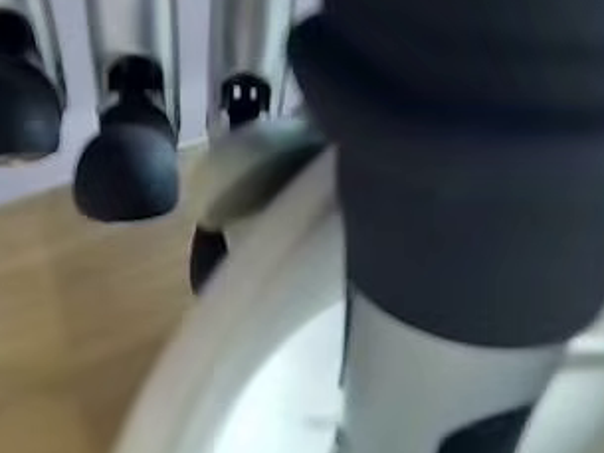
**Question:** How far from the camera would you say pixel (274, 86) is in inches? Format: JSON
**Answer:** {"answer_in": 6.3}

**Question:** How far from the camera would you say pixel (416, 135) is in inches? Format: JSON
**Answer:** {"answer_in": 2.4}

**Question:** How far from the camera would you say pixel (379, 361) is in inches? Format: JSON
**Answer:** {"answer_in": 3.3}

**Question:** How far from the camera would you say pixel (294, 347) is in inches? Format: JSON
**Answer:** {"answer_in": 5.5}

